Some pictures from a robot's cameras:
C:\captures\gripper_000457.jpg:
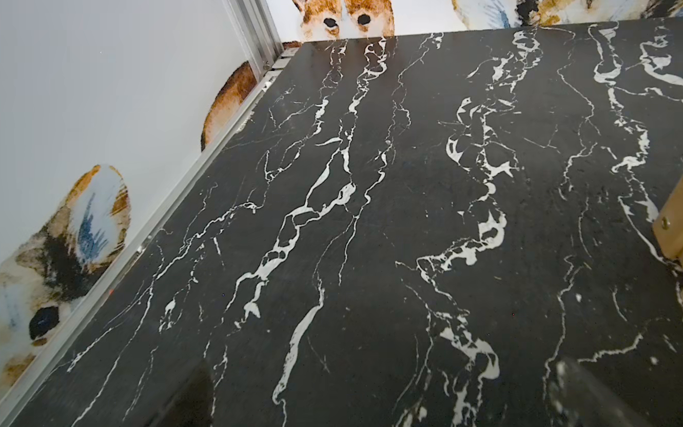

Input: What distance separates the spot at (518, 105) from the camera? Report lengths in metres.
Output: 0.263 m.
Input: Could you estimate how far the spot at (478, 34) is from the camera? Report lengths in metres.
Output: 0.350 m.
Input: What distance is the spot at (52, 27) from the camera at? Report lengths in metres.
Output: 0.279 m.
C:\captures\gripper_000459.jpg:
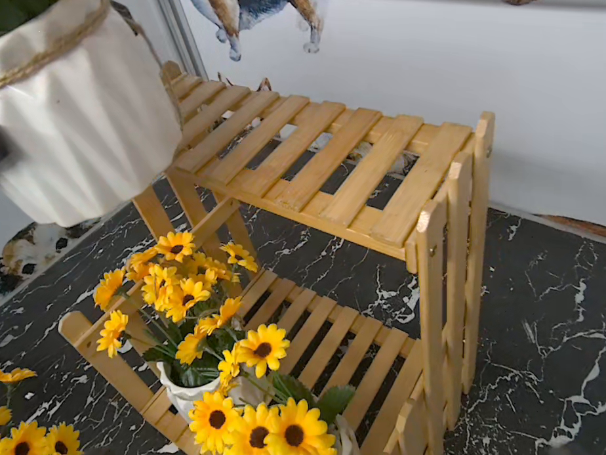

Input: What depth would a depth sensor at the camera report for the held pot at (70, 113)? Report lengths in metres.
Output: 0.193 m.
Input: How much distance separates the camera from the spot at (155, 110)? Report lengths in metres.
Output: 0.227 m.
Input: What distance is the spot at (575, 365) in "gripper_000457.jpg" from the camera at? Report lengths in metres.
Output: 0.085 m.
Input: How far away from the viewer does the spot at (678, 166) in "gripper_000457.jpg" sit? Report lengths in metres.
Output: 0.190 m.
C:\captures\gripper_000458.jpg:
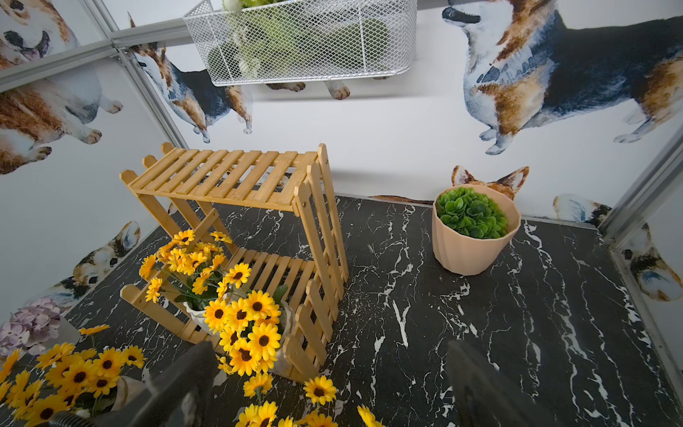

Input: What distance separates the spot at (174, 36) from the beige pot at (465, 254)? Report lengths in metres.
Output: 0.783 m.
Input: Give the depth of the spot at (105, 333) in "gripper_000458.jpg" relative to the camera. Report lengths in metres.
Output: 0.518 m.
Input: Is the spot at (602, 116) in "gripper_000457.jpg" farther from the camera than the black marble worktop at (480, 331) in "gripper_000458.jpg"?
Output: No.
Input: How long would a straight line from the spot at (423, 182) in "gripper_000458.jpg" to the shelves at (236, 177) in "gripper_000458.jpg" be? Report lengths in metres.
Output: 0.473 m.
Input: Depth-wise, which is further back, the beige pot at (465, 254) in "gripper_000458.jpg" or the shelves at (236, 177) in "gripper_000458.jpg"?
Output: The beige pot.
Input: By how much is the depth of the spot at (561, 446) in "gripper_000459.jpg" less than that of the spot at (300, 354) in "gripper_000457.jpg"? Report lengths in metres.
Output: 0.112 m.
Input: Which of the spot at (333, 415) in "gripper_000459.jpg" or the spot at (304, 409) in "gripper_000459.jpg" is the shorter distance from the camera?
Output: The spot at (304, 409) in "gripper_000459.jpg".
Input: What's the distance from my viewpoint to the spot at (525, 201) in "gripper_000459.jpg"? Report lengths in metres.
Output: 0.597 m.
